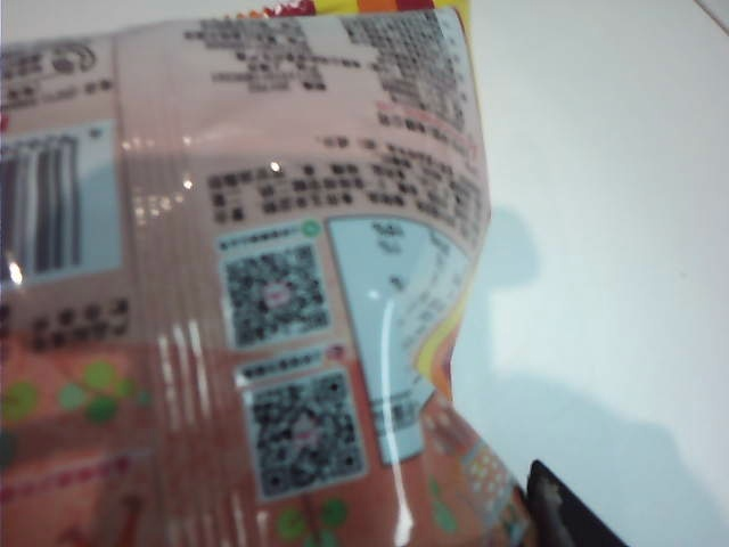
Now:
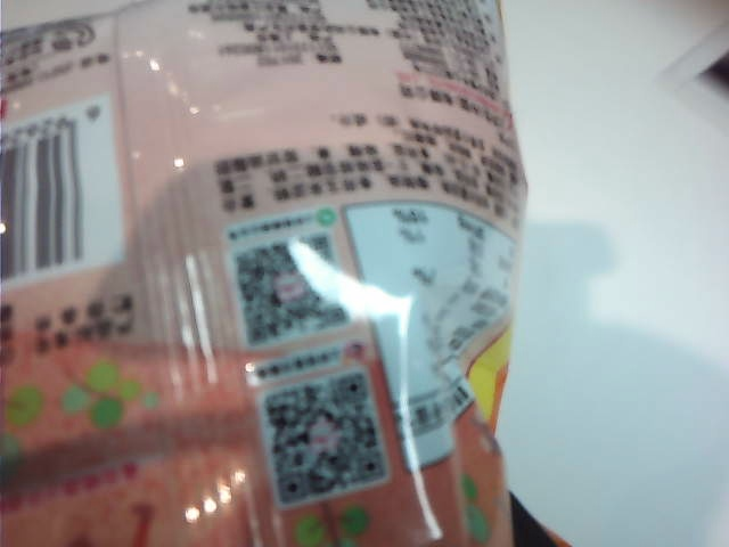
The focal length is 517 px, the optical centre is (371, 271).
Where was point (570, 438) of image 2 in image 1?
hidden
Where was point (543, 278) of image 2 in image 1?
hidden
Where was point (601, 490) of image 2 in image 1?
out of view
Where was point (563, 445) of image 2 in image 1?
hidden
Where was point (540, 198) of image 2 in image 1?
hidden
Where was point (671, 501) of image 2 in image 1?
out of view
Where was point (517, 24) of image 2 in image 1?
out of view
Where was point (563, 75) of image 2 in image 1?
out of view
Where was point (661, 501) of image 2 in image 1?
out of view
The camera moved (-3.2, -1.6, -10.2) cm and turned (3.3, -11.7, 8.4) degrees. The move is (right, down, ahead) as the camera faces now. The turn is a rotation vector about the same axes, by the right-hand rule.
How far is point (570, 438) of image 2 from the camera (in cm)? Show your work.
Same point in image 1: hidden, so can't triangulate
Estimated depth ≈ 22.7 cm
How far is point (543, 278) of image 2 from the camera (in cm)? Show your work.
Same point in image 1: hidden, so can't triangulate
Estimated depth ≈ 25.2 cm
